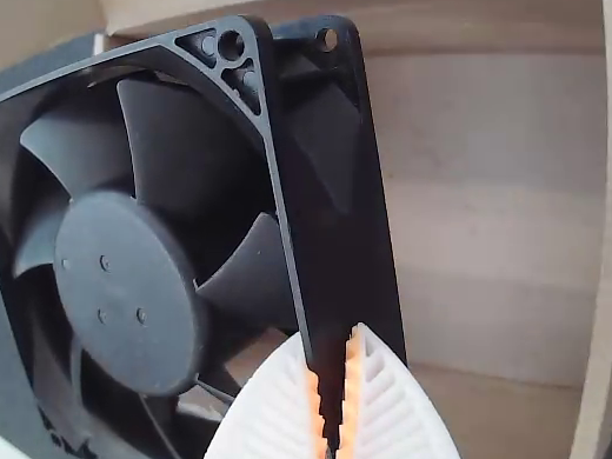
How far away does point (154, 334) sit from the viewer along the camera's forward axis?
148 millimetres

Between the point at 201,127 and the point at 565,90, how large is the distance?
13.8cm

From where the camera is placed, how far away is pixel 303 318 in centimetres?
12.5

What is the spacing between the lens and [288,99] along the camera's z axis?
0.127m

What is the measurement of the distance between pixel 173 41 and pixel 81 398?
0.387ft

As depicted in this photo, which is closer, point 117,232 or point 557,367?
point 117,232

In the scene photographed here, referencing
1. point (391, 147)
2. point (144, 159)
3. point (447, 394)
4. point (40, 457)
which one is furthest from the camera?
point (40, 457)

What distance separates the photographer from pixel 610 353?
0.122 m

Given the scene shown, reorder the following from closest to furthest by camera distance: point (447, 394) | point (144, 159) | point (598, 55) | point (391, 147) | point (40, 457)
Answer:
point (144, 159)
point (598, 55)
point (447, 394)
point (391, 147)
point (40, 457)

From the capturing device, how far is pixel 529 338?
0.736ft

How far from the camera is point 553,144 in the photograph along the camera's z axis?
8.43 inches

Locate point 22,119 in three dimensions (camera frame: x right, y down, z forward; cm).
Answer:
(-7.9, -3.1, 16.2)

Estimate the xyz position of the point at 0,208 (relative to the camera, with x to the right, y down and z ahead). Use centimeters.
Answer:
(-9.3, -0.7, 17.6)

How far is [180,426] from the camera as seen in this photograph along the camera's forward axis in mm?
179

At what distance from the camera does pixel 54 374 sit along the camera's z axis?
0.616 ft

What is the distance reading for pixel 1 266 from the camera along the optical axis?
0.180m

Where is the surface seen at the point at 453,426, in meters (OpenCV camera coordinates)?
(0.047, 0.063, 0.195)

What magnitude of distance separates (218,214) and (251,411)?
45 millimetres

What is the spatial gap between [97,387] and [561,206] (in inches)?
6.60

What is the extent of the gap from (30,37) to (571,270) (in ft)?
0.663

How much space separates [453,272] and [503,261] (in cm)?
2.1

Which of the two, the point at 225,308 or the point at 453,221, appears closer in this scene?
the point at 225,308

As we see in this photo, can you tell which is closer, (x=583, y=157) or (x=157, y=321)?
(x=157, y=321)
